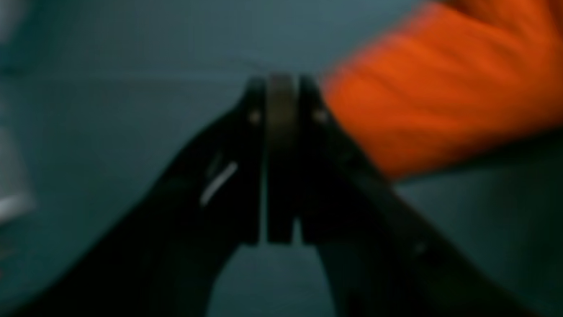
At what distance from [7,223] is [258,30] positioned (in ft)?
0.745

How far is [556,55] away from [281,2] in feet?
0.746

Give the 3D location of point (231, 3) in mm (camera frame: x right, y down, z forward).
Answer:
(-40, -125, 309)

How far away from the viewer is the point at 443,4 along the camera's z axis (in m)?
0.319

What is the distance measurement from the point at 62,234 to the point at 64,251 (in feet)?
0.037

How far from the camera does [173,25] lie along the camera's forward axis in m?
0.303

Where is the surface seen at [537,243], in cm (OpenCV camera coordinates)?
(18.8, 6.2, 29.0)

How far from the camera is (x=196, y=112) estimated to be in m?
0.292

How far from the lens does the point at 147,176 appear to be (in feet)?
0.922

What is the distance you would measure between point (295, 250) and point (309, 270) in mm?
17

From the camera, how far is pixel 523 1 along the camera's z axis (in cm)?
31.9

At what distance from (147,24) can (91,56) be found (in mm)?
49

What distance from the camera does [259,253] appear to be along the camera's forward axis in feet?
0.910

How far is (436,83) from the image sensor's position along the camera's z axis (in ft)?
1.000

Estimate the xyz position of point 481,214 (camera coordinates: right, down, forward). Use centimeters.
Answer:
(14.8, 4.1, 29.2)

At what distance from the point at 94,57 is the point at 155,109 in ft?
0.210

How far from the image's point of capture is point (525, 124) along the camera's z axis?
0.302m

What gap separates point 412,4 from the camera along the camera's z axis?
318 mm
